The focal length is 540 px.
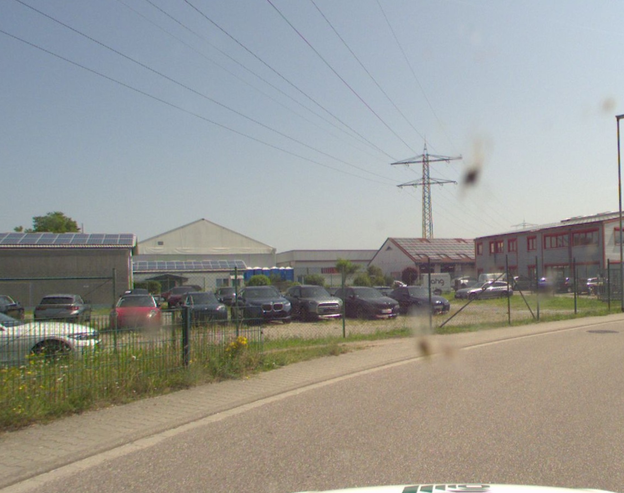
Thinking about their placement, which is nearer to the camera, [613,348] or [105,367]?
[105,367]

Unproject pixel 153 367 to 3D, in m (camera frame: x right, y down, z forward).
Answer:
(-2.04, 1.64, 7.94)

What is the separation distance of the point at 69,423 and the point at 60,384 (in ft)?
4.46

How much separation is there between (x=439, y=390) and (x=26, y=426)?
457 cm

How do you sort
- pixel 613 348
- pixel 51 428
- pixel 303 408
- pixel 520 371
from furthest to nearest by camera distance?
pixel 613 348, pixel 520 371, pixel 303 408, pixel 51 428

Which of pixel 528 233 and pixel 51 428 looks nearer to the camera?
pixel 51 428

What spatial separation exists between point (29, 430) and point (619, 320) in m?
16.2

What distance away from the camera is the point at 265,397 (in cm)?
716

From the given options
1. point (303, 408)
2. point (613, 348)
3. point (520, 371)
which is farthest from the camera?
point (613, 348)

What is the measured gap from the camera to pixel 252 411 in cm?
643

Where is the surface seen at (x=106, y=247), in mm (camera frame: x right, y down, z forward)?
(-14390, 179, 44473)

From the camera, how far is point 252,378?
325 inches

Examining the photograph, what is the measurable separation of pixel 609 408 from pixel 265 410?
13.3 ft

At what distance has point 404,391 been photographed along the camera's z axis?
711cm

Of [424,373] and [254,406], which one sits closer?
[254,406]

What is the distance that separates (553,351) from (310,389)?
5.43m

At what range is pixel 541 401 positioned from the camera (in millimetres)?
6084

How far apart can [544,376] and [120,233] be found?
4436cm

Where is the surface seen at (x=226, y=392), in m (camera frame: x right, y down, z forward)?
(-1.05, 1.90, 7.45)

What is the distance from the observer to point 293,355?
1053cm

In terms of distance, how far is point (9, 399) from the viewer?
6.14 metres

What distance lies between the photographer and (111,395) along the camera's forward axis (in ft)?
23.4

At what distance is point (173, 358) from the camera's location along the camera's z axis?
342 inches
